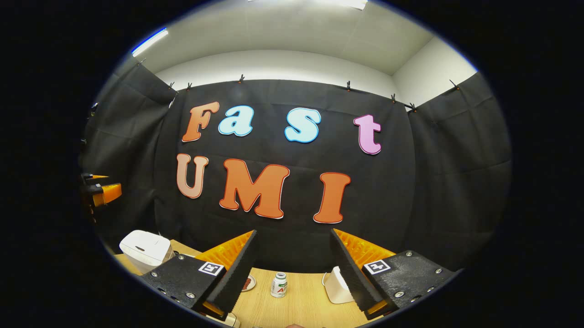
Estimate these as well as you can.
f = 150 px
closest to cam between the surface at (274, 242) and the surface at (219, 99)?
the surface at (274, 242)

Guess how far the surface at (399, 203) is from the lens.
26.7 in

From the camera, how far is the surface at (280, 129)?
30.7 in

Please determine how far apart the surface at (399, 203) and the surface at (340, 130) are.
23.9 in

